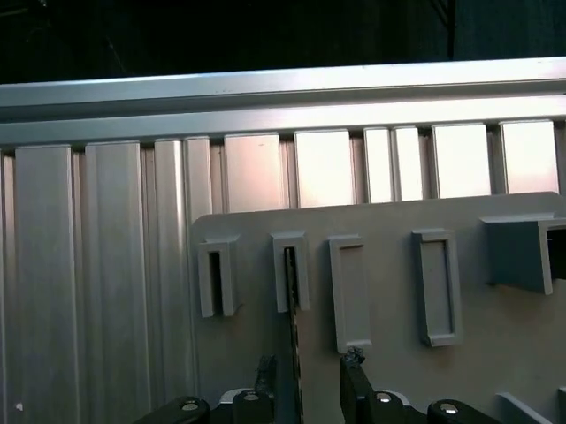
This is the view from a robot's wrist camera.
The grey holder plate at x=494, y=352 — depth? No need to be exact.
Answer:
The camera is 7 inches from the grey holder plate at x=494, y=352.
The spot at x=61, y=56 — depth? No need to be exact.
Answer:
The camera is 40 inches from the spot at x=61, y=56.
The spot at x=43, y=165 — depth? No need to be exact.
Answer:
The camera is 8 inches from the spot at x=43, y=165.
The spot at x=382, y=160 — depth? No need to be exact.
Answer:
The camera is 8 inches from the spot at x=382, y=160.
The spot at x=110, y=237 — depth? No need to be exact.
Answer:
The camera is 8 inches from the spot at x=110, y=237.
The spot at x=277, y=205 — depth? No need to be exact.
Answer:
The camera is 8 inches from the spot at x=277, y=205.
